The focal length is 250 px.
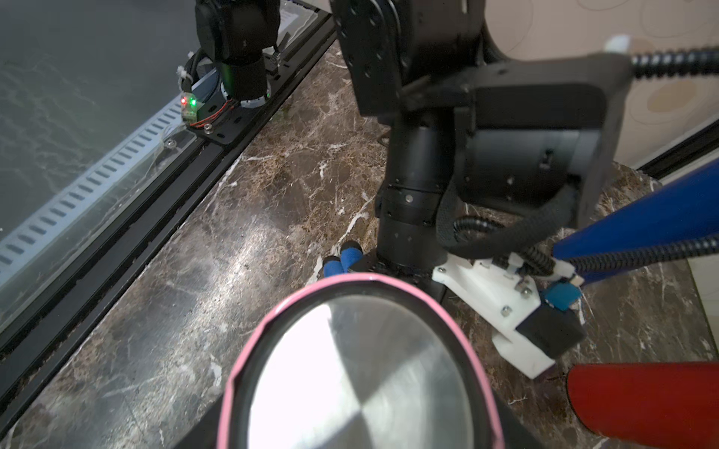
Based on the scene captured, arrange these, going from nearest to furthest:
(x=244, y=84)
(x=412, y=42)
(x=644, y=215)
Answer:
(x=412, y=42) < (x=644, y=215) < (x=244, y=84)

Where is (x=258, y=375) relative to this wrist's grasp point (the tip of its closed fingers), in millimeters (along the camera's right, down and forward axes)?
(-27, -14, -30)

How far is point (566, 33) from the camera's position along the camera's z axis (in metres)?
0.45

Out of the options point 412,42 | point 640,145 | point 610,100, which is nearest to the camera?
point 610,100

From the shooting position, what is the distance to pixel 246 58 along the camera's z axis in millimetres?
325

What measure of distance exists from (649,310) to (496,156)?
44.7cm

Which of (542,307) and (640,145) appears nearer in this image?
(542,307)

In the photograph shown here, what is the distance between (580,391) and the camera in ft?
0.89

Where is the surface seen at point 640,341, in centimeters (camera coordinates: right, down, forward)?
(37.5, 14.7, 33.4)

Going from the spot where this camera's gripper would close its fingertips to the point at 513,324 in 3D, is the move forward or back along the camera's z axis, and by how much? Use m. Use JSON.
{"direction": "forward", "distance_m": 0.069}

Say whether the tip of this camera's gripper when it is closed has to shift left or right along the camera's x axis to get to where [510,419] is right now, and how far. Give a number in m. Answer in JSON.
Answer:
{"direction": "right", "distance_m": 0.042}

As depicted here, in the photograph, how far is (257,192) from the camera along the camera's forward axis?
0.33 meters

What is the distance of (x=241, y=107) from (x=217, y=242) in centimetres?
20.0

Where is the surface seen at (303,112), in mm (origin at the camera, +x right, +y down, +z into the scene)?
(-90, -168, 409)

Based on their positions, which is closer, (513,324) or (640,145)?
(513,324)

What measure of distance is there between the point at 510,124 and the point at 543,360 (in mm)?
142

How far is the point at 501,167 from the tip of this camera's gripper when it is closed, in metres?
0.10

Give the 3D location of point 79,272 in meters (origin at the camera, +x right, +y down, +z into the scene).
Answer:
(-0.279, 0.046, 0.251)

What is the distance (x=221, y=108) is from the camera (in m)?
0.35

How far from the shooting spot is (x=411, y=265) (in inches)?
7.11

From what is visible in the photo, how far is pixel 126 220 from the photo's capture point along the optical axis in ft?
0.92

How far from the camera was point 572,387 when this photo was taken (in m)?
0.28

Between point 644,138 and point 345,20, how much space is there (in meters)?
0.72

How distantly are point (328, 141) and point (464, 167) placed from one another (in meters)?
0.29

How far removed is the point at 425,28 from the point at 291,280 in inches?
9.71

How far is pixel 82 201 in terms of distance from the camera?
281mm

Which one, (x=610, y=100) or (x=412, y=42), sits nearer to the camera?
(x=610, y=100)
